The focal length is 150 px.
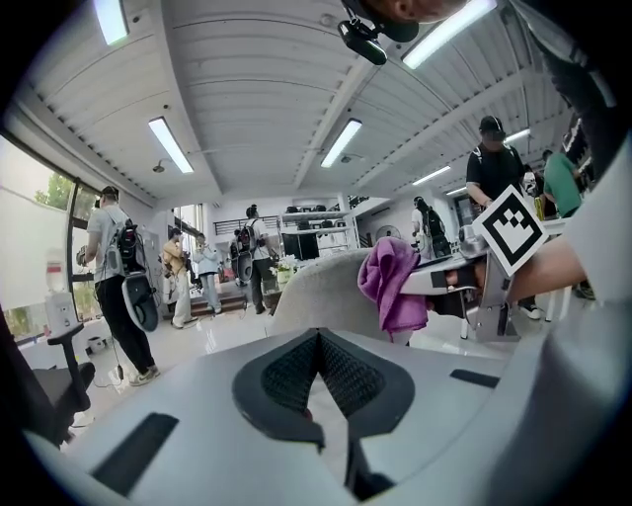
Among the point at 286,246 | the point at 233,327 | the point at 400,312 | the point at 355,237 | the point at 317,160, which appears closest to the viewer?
the point at 400,312

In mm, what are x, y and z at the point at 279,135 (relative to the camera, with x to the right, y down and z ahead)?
(-635, -2090, 2181)

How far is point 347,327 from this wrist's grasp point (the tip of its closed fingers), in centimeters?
16.5

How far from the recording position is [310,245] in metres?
2.81

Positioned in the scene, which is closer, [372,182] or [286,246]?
[286,246]

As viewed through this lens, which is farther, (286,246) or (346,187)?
(346,187)

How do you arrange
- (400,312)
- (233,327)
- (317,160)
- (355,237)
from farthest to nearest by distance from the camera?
(355,237)
(317,160)
(233,327)
(400,312)

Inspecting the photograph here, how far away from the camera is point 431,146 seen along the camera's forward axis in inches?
101.01

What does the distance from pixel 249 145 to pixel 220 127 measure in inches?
25.37

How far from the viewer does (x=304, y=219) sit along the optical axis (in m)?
3.87

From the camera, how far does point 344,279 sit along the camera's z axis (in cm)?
23.1

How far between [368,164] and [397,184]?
2.00 metres

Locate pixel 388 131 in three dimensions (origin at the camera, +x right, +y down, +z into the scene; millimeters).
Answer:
(1421, -2405, 2264)

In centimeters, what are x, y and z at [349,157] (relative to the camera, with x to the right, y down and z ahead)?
(64.9, -190.6, 259.6)

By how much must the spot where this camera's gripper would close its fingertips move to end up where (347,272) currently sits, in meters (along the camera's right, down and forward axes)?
(0.040, -0.025, 0.118)

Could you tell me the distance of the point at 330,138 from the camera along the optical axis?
8.038 ft

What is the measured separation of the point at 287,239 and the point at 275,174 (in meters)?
2.11

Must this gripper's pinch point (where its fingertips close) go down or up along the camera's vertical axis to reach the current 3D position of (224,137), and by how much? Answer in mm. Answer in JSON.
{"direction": "up", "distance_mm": 2010}

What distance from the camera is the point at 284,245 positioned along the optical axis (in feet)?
7.93

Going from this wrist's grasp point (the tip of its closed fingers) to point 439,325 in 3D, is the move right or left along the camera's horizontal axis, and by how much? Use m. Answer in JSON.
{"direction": "right", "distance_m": 1.178}

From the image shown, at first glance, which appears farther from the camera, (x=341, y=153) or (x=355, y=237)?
(x=355, y=237)

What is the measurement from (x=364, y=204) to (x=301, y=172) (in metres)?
3.34

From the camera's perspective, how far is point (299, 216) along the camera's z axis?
3.67 metres

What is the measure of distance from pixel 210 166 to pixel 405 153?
4170mm

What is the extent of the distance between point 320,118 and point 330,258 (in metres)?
2.76

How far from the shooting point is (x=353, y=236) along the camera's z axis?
4241 mm

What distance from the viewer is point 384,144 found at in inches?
105.24
